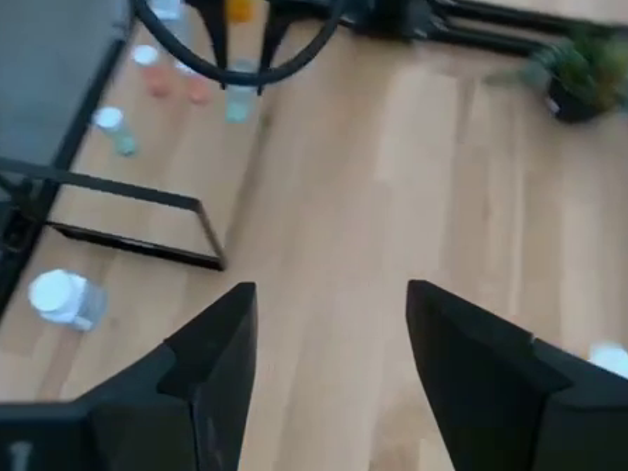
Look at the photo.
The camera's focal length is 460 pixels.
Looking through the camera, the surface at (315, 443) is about 18.3 inches away.
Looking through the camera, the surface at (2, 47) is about 65.8 inches away.
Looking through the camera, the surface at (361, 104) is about 24.4 inches away.
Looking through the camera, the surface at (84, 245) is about 20.7 inches away.
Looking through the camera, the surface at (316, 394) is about 18.9 inches away.
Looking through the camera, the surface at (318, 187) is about 22.5 inches away.
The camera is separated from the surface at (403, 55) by 25.8 inches.
